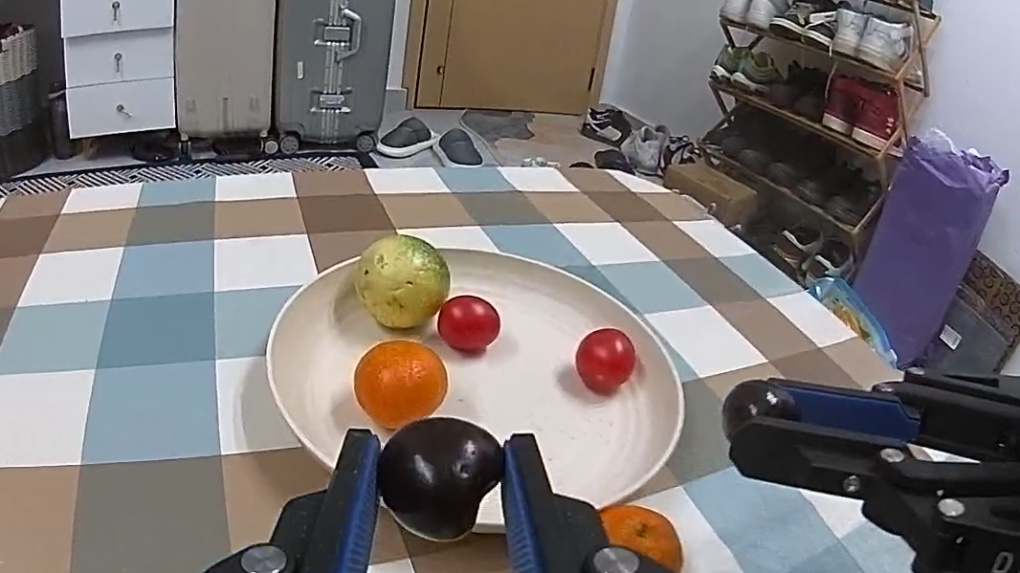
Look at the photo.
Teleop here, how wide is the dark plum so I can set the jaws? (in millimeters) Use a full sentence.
The real-world width of the dark plum is close to 23 millimetres.
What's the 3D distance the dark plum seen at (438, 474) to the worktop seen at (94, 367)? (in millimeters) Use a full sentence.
The distance separating the dark plum and the worktop is roughly 234 millimetres.
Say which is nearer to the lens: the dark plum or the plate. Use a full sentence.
Of the dark plum and the plate, the camera is closer to the dark plum.
